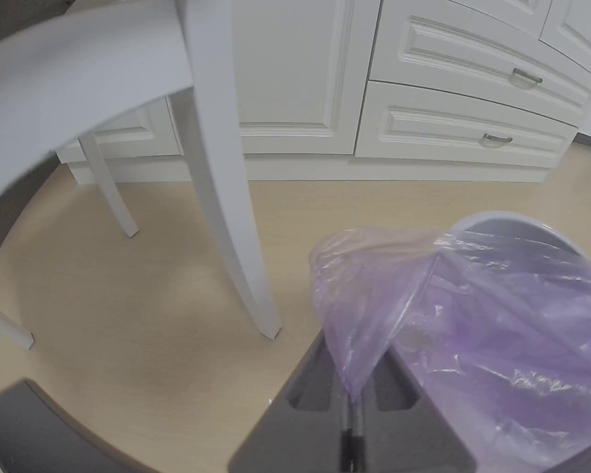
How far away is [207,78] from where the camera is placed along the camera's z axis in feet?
0.298

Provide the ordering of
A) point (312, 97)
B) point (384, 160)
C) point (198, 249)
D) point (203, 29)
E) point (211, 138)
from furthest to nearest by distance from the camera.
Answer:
point (384, 160) > point (198, 249) > point (312, 97) > point (211, 138) > point (203, 29)

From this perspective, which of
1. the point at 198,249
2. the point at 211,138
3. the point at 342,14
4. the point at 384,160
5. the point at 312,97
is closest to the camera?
the point at 211,138

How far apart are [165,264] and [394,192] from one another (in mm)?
537

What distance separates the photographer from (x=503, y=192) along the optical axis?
0.548 meters

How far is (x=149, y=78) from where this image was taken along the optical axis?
71 millimetres

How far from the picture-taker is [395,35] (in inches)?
11.78

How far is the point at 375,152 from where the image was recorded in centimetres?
50.4

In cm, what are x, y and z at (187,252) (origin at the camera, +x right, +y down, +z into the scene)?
(-21.0, 3.4, 45.9)

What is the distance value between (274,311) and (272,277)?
0.123 metres

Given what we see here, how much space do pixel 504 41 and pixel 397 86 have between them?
0.891 ft

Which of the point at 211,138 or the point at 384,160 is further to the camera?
the point at 384,160

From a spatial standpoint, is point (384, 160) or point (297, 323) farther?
point (384, 160)

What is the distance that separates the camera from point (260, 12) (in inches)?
11.39

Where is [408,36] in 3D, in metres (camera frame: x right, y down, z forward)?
(0.187, -0.358, 0.298)

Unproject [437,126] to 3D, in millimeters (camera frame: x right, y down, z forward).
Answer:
(321, -250, 439)

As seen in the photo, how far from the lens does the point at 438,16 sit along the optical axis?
25.5 centimetres

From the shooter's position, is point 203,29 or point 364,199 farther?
point 364,199

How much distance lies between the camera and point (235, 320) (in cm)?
37.5

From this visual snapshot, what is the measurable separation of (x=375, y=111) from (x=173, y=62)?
0.452 m

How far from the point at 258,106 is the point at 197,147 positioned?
375 millimetres

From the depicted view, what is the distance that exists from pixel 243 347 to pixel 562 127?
1011 mm

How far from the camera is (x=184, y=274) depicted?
42.7cm
